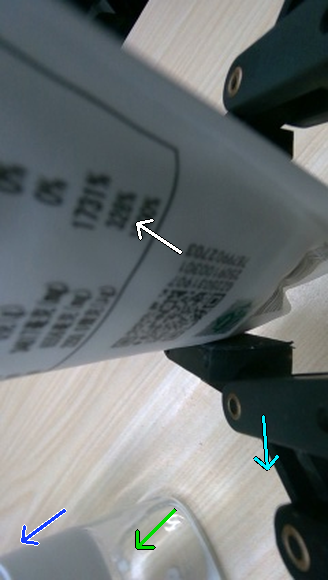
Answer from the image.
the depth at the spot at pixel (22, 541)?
The spot at pixel (22, 541) sits about 9.6 in away.
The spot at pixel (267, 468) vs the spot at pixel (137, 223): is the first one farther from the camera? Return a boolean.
True
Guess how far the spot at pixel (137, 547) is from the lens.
Estimated at 7.1 in.
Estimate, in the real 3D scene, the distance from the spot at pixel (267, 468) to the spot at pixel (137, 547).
Approximately 4.0 in.
